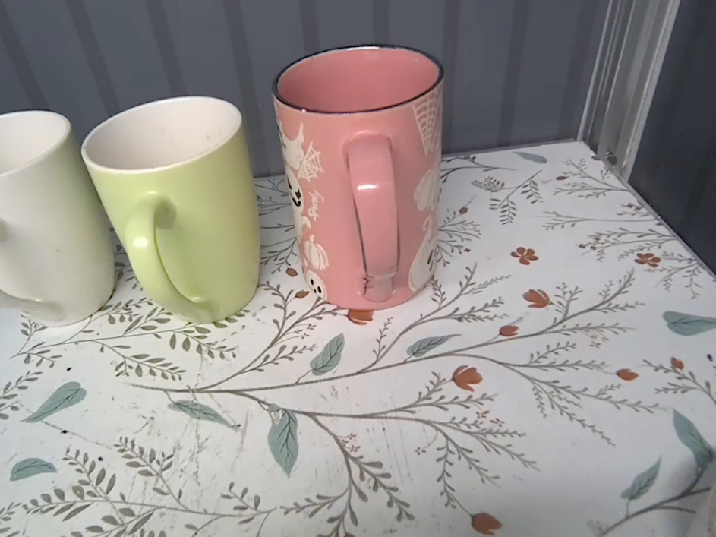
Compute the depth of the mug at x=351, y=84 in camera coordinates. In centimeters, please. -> 28.7 centimeters
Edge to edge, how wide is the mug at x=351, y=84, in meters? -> 0.076 meters
